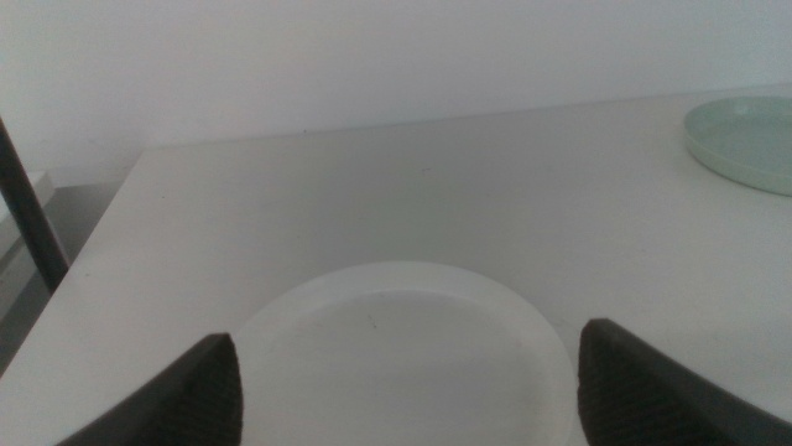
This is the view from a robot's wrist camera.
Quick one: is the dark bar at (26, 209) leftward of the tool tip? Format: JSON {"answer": true}
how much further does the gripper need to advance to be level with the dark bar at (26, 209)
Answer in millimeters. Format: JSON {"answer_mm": 276}
